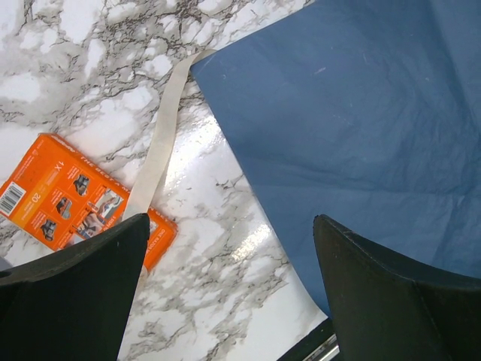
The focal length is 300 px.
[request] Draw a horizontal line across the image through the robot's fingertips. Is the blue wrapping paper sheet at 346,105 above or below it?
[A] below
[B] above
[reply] B
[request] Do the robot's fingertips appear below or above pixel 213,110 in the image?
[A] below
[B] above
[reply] A
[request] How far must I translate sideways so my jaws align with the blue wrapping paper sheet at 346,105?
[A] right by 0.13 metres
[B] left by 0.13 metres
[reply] A
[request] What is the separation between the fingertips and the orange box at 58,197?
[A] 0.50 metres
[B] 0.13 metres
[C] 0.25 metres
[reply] C
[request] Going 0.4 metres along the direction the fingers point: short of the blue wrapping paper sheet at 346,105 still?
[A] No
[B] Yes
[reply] A
